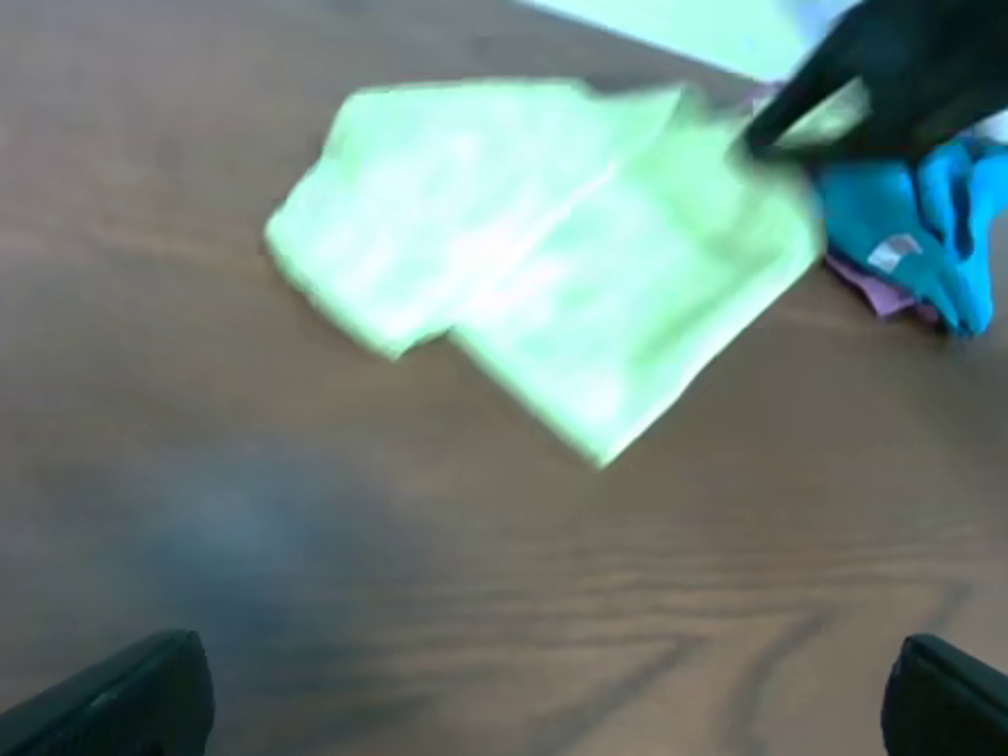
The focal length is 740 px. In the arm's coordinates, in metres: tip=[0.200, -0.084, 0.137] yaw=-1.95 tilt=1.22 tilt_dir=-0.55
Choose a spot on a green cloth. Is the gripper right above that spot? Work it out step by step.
Green cloth: at (535, 251)
Going straight down, the gripper lands: below the picture
Offset right in the picture ≈ 0.050 m
Offset up in the picture ≈ 0.257 m
Picture right, in the arm's axes = (cos(yaw), sin(yaw)) = (cos(-1.95), sin(-1.95)) = (-0.370, -0.929)
Picture up, in the arm's axes = (-sin(yaw), cos(yaw)) = (0.929, -0.370)
Move = offset right · picture right + offset up · picture up = 0.050 · (-0.370, -0.929) + 0.257 · (0.929, -0.370) = (0.220, -0.142) m
Target = tip + move = (0.200, -0.084) + (0.220, -0.142) = (0.420, -0.226) m
Distance to move = √(0.220² + (-0.142)²) = 0.262 m
Lined up (within 0.02 m)? 0.262 ≥ 0.02, so no
